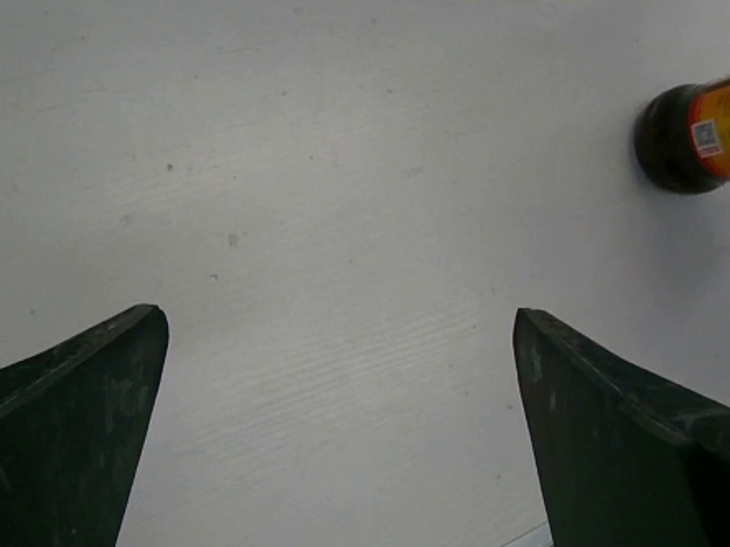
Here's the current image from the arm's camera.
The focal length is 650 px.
Tell me if the spot at pixel <724, 444> is beyond 3 centimetres from the camera. yes
Check: the spot at pixel <696, 50> nearer than 20 centimetres to camera? no
Which is more close to camera, the spot at pixel <463, 336> or the spot at pixel <78, 132>? Tell me briefly. Should be the spot at pixel <78, 132>.
nearer the camera? the spot at pixel <664, 251> or the spot at pixel <221, 295>
Tell me briefly. The spot at pixel <221, 295> is in front.
i need the depth for the spot at pixel <238, 411>
(in cm) Round it. Tell me briefly. About 31 centimetres from the camera.
